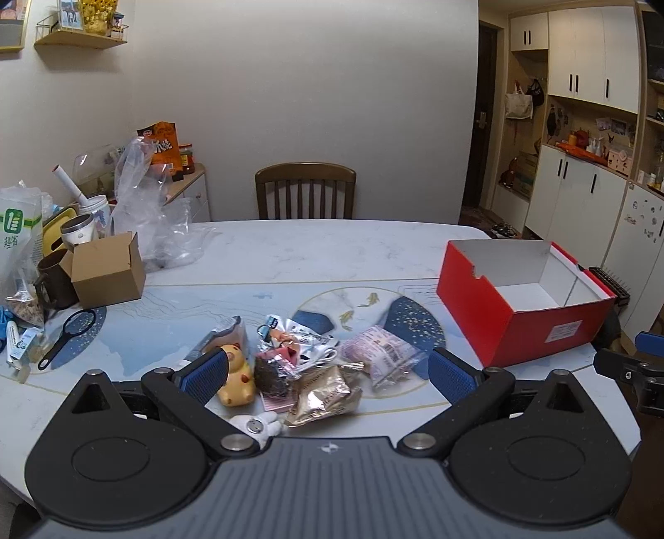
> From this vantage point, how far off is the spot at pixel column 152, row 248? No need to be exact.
60 cm
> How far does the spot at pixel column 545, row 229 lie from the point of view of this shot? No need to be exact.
214 cm
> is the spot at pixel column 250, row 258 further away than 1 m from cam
no
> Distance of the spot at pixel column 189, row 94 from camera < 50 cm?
no
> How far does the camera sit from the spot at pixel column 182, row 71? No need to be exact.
105 cm
